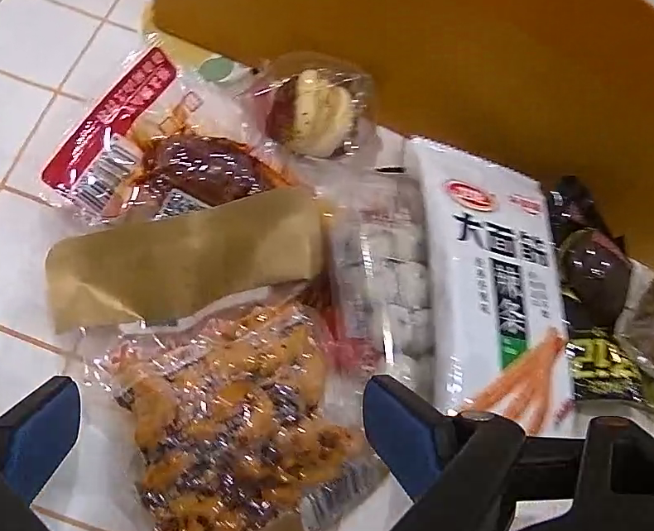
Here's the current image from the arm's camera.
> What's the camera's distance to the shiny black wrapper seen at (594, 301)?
The shiny black wrapper seen at (594, 301) sits about 23.0 cm away.
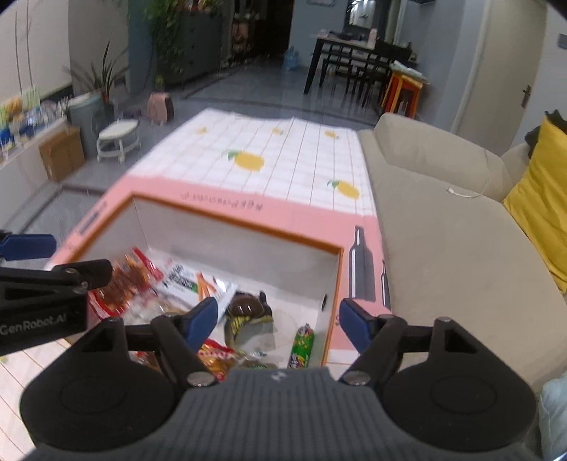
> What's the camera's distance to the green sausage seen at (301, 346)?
The green sausage seen at (301, 346) sits about 29.5 cm away.
